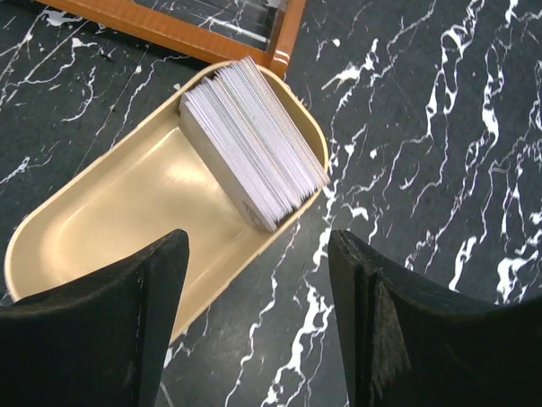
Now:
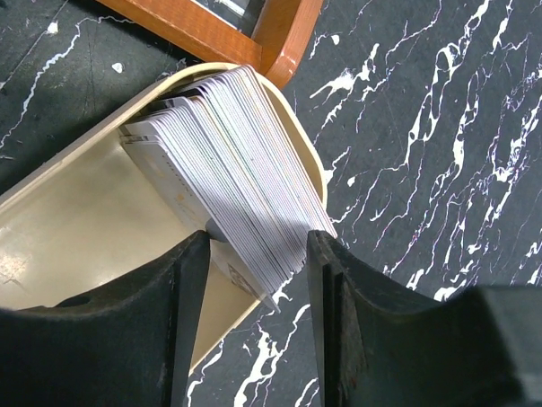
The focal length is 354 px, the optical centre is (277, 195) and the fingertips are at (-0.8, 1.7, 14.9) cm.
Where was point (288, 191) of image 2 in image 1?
[283, 140]
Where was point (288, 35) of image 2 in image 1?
[279, 38]
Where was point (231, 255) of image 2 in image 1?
[241, 191]
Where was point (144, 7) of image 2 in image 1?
[183, 41]
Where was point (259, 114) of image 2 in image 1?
[257, 86]
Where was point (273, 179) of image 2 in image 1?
[271, 131]
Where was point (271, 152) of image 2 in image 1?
[267, 112]
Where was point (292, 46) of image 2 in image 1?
[282, 43]
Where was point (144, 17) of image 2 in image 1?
[185, 47]
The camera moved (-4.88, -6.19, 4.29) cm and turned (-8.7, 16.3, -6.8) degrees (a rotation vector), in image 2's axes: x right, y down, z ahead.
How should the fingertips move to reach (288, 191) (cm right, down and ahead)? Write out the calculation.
In image 1: (283, 140)
Lens distortion: small
Corrected for the turn = (283, 140) rotated by (8.7, -16.3, 6.8) degrees = (189, 75)
Disparity in y = 75 - 191 = -116 px
Pixels from centre = 75 - 195 = -120 px
Depth = (focal length * move down - pixels from centre * move ahead) / disparity = (354 * (-6.19) - (-120) * 4.29) / (-116) = (-2191.26 - (-514.8)) / (-116) = -1676.46 / (-116) = 14.5 cm
Right of the camera = (x - centre x) * depth / focal length = (288 - 277) * 14.5 / 354 = 0.5 cm
Down from the camera = (y - centre y) * depth / focal length = (191 - 195) * 14.5 / 354 = -0.2 cm
From the fingertips = (right, down, depth) - fingertips = (0.5, -0.2, 14.5) - (-0.8, 1.7, 14.9) = (1.3, -1.9, -0.4) cm
Is that point where the fingertips would close? maybe
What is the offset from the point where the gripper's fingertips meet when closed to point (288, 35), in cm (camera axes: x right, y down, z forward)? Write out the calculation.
In image 1: (279, 38)
Lens distortion: small
Corrected for the turn = (279, 38) rotated by (8.7, -16.3, 6.8) degrees = (196, -43)
Disparity in x = 196 - 288 = -92 px
Pixels from centre = 196 - 277 = -81 px
Depth = (focal length * move right - pixels from centre * move ahead) / disparity = (354 * (-4.88) - (-81) * 4.29) / (-92) = (-1727.52 - (-347.49)) / (-92) = -1380.03 / (-92) = 15.0 cm
Right of the camera = (x - centre x) * depth / focal length = (288 - 277) * 15.0 / 354 = 0.5 cm
Down from the camera = (y - centre y) * depth / focal length = (35 - 195) * 15.0 / 354 = -6.8 cm
From the fingertips = (right, down, depth) - fingertips = (0.5, -6.8, 15.0) - (-0.8, 1.7, 14.9) = (1.3, -8.5, 0.1) cm
Is that point where the fingertips would close? no
